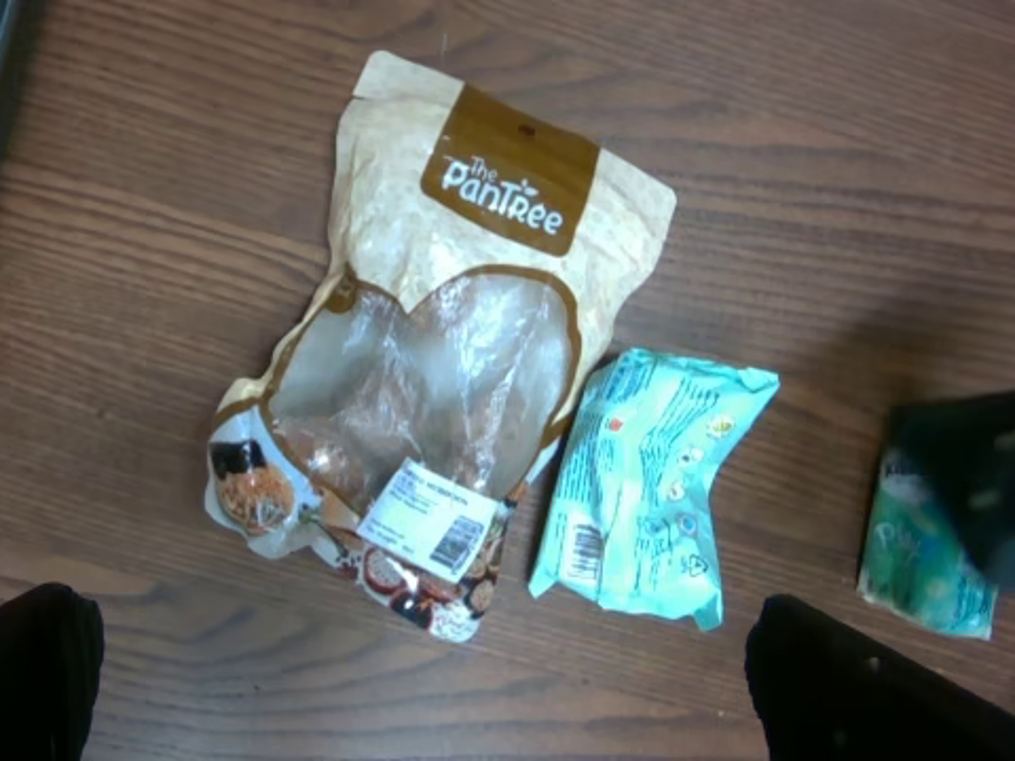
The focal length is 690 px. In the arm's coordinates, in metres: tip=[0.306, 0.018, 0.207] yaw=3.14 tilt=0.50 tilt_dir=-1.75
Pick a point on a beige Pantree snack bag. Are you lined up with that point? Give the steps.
Beige Pantree snack bag: pixel (381, 444)
Going straight down, the gripper lands at: (372, 483)
Error right in the picture ≈ 0.003 m
Error up in the picture ≈ 0.015 m
Picture right, in the arm's axes = (cos(yaw), sin(yaw)) = (cos(3.14), sin(3.14)) = (-1.000, 0.002)
Picture up, in the arm's axes = (-sin(yaw), cos(yaw)) = (-0.002, -1.000)
Move = error right * picture right + error up * picture up = 0.003 * (-1.000, 0.002) + 0.015 * (-0.002, -1.000) = (-0.003, -0.015) m
Target = tip + move = (0.306, 0.018) + (-0.003, -0.015) = (0.303, 0.003) m
Distance to move = sqrt((-0.003)^2 + (-0.015)^2) = 0.015 m
Lined up (within 0.02 m)? 0.015 < 0.02, so yes
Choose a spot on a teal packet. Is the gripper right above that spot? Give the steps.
Teal packet: pixel (667, 413)
Going straight down, the gripper lands at: (372, 483)
Error right in the picture ≈ 0.122 m
Error up in the picture ≈ 0.028 m
Picture right, in the arm's axes = (cos(yaw), sin(yaw)) = (cos(3.14), sin(3.14)) = (-1.000, 0.002)
Picture up, in the arm's axes = (-sin(yaw), cos(yaw)) = (-0.002, -1.000)
Move = error right * picture right + error up * picture up = 0.122 * (-1.000, 0.002) + 0.028 * (-0.002, -1.000) = (-0.122, -0.028) m
Target = tip + move = (0.306, 0.018) + (-0.122, -0.028) = (0.184, -0.010) m
Distance to move = sqrt((-0.122)^2 + (-0.028)^2) = 0.125 m
Lined up (within 0.02 m)? 0.125 >= 0.02, so no
